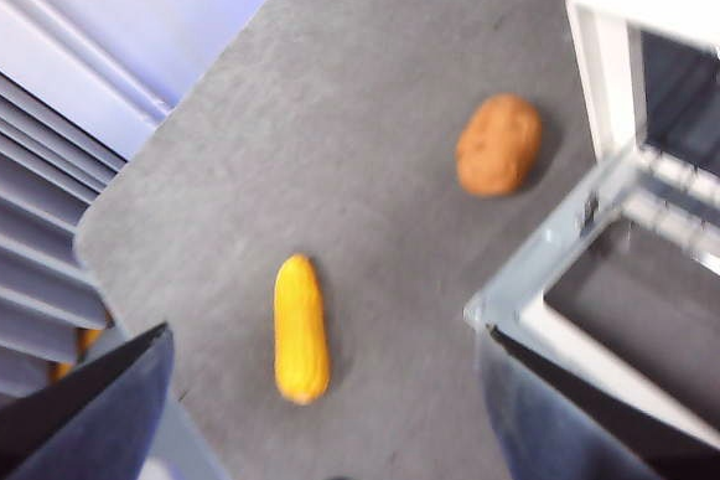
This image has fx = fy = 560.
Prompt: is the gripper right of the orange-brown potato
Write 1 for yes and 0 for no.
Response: 0

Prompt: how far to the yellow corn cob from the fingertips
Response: ~0.35m

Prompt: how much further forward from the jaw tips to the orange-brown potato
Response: ~0.32m

